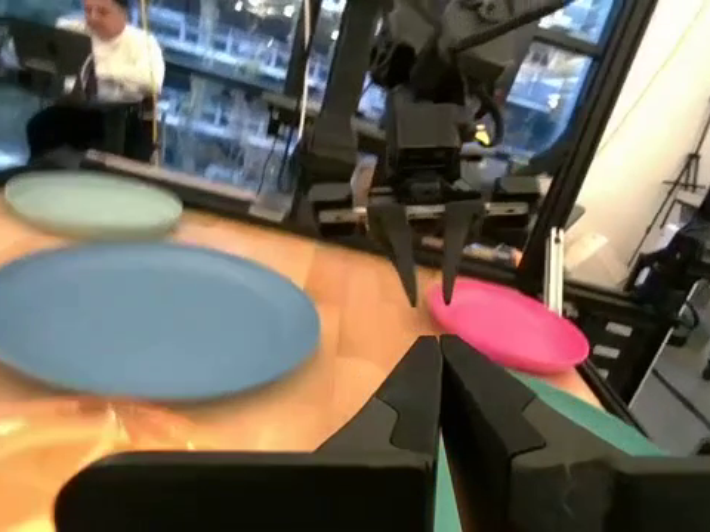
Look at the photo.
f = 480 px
| L/R of the blue plate at (157, 322) w.r.t. gripper | Left. |
| estimated depth of the blue plate at (157, 322) | 39.6 cm. |
